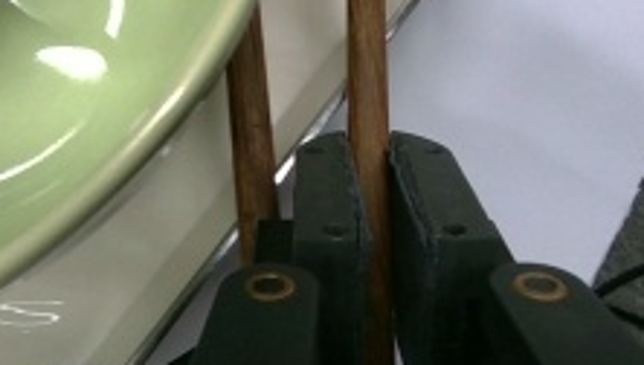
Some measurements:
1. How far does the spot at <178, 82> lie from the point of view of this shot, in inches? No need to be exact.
2 inches
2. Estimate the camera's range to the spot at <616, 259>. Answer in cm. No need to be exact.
79 centimetres
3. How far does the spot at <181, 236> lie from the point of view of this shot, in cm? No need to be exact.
12 centimetres
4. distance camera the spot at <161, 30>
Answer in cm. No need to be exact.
10 centimetres
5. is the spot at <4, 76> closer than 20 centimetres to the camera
Yes
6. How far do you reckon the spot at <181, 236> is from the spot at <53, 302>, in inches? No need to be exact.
1 inch
